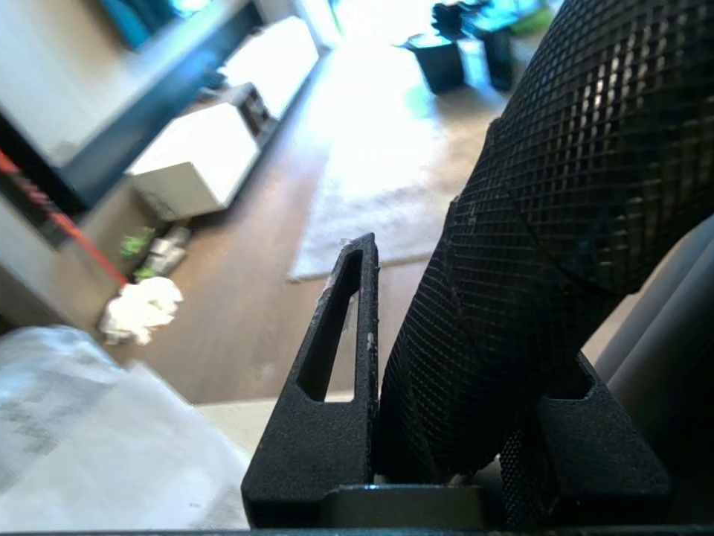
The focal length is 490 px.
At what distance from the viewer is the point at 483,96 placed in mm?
2623

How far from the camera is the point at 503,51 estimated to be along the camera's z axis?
97.34 inches

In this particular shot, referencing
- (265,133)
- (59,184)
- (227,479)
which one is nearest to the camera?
(227,479)

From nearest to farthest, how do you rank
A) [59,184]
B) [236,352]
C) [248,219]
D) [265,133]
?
[236,352] < [59,184] < [248,219] < [265,133]

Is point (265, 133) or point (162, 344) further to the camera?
point (265, 133)

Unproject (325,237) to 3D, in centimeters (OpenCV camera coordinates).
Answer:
(-14.7, -14.4, 228.0)

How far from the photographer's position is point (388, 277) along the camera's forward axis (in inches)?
72.36

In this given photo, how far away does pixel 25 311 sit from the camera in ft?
7.127

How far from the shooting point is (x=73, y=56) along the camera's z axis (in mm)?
2426

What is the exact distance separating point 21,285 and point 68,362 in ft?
6.075

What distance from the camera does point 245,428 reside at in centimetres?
45.3

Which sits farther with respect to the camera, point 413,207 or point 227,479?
point 413,207

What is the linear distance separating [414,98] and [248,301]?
1.653m

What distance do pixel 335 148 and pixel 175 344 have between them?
145.0 cm

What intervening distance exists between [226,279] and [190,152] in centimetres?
74.7

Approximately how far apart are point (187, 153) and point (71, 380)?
225.1 cm

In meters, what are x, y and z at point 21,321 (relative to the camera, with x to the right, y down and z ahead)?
(-1.507, 0.244, 2.219)

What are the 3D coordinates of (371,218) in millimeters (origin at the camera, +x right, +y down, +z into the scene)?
(70, -232, 2236)

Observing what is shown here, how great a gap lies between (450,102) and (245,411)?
2.578 meters

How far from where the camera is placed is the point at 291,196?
2693 millimetres

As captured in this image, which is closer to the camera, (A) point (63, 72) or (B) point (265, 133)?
(A) point (63, 72)

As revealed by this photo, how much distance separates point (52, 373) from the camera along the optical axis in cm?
53.4

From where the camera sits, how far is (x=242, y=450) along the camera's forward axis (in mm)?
432
